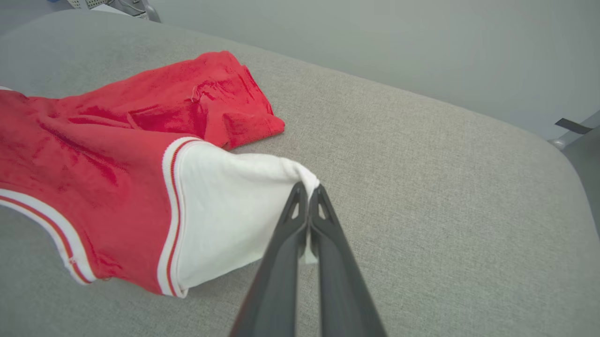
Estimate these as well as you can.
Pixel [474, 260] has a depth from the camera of 227 millimeters.
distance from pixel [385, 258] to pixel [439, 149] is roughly 170 millimeters
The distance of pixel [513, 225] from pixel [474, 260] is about 76 millimeters.
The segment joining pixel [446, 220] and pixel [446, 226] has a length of 8 millimeters.
